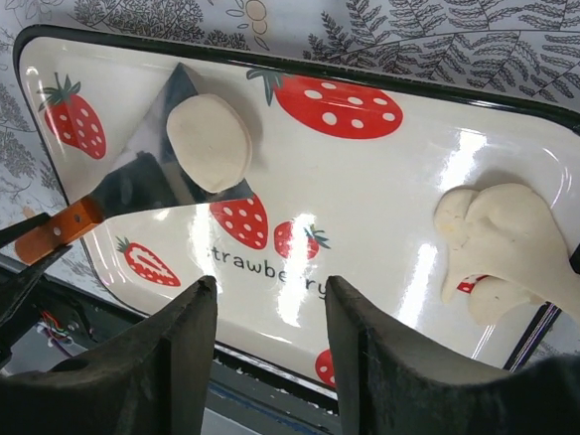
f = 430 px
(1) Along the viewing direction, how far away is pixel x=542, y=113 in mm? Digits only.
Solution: 169
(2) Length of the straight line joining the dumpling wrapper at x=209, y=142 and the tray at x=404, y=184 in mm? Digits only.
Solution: 110
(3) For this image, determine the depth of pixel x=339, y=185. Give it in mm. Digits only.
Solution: 249
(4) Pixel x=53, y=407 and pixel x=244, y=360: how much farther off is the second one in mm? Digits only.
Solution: 377
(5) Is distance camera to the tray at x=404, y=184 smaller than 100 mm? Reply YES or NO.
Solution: NO
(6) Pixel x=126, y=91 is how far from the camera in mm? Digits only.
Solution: 272
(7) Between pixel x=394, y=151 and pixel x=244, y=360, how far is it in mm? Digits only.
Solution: 283
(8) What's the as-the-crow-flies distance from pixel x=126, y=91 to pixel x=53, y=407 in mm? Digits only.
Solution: 262
